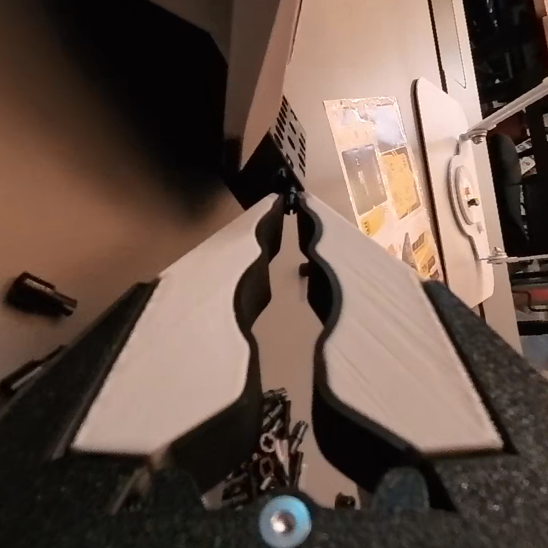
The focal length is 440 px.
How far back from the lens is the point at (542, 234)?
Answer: about 185 cm
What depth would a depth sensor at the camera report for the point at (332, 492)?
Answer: about 22 cm
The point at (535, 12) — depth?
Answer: about 152 cm
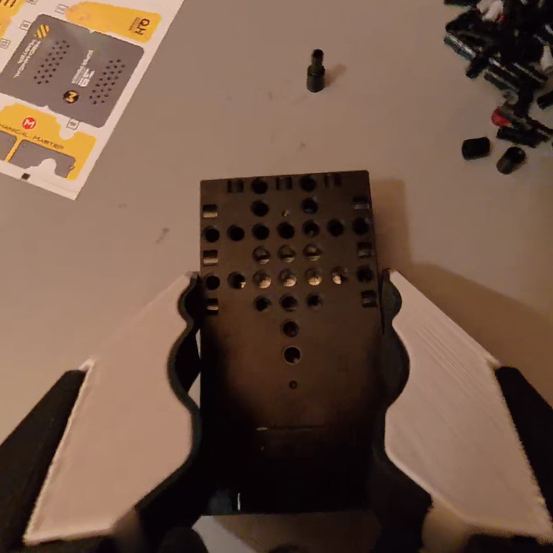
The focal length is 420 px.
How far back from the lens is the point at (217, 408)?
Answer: about 12 cm
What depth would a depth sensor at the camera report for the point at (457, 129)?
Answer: about 18 cm
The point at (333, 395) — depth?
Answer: about 12 cm
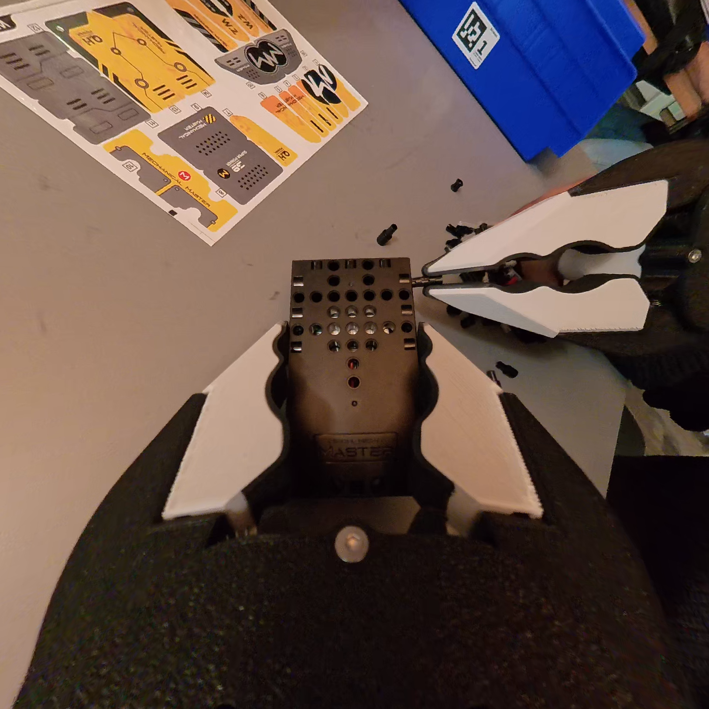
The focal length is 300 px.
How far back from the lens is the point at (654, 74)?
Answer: about 102 cm
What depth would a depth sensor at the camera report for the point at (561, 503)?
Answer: about 6 cm
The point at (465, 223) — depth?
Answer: about 26 cm
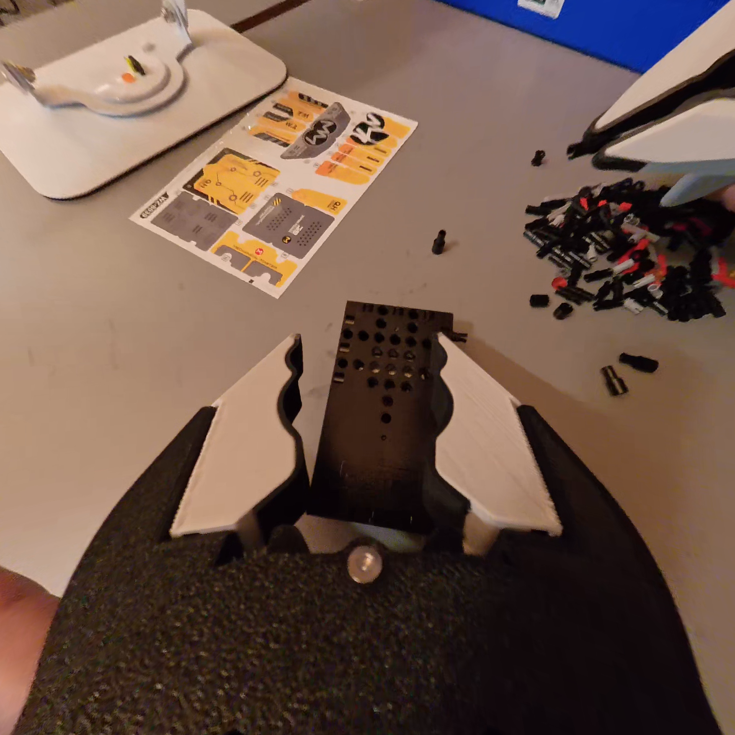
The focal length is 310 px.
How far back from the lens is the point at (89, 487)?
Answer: about 15 cm
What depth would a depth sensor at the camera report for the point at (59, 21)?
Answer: about 31 cm
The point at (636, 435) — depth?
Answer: about 16 cm
